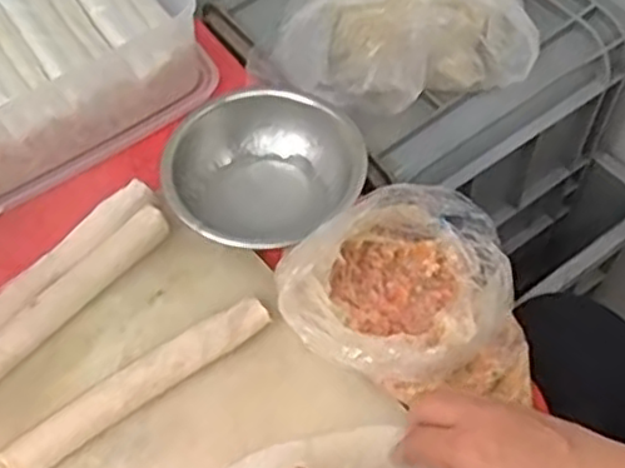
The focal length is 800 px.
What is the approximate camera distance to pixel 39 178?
2.233 ft

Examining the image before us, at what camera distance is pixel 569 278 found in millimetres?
957

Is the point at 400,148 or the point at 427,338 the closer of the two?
the point at 427,338

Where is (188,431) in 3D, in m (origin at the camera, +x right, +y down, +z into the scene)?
(-0.087, 0.139, 0.561)

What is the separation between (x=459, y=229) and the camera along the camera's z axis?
606 millimetres

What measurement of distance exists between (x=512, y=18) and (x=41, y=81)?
0.417 metres

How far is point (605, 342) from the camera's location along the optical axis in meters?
0.657

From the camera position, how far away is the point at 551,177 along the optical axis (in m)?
0.964

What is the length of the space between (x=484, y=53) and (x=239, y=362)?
352 mm

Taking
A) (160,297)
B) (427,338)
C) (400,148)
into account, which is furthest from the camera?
(400,148)

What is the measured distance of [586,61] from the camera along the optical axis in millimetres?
829

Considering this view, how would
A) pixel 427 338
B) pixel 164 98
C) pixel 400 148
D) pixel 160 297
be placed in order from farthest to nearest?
pixel 400 148
pixel 164 98
pixel 160 297
pixel 427 338

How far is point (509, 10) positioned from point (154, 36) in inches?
12.37

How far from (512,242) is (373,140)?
1.183ft

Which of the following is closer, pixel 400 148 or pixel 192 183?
pixel 192 183

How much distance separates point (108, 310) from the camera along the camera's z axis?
0.600m

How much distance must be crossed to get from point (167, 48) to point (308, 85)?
14.0 cm

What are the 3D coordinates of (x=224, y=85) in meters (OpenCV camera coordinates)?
(-0.084, -0.142, 0.762)

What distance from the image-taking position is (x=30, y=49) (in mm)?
687

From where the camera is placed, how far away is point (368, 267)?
2.014ft

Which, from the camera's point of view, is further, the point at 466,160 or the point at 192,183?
the point at 466,160

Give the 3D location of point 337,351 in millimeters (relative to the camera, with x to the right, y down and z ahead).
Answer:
(16, 75, 517)

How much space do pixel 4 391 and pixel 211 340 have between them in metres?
0.149
